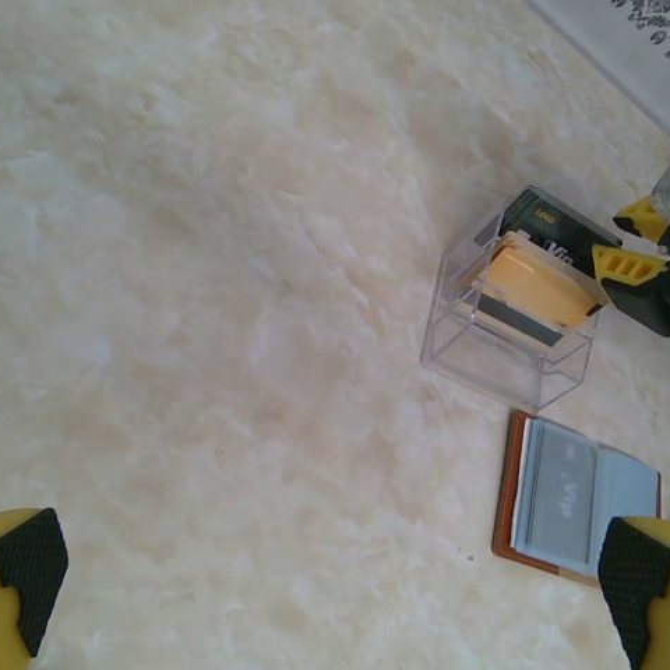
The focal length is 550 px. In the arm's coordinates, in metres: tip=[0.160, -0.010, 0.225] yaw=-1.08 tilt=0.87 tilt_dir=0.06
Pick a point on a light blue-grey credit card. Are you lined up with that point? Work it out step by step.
Light blue-grey credit card: at (561, 489)
Spot straight below the gripper: (141, 520)
Offset right in the image ≈ 0.285 m
Offset up in the image ≈ 0.024 m
Image right, in the arm's axes = (cos(yaw), sin(yaw)) = (cos(-1.08), sin(-1.08)) = (0.471, -0.882)
Image up, in the arm's axes = (-sin(yaw), cos(yaw)) = (0.882, 0.471)
Move = offset right · image right + offset up · image up = 0.285 · (0.471, -0.882) + 0.024 · (0.882, 0.471) = (0.155, -0.240) m
Target = tip + move = (0.160, -0.010) + (0.155, -0.240) = (0.315, -0.250) m
Distance to move = √(0.155² + (-0.240)²) = 0.286 m
Lined up (within 0.02 m)? 0.286 ≥ 0.02, so no
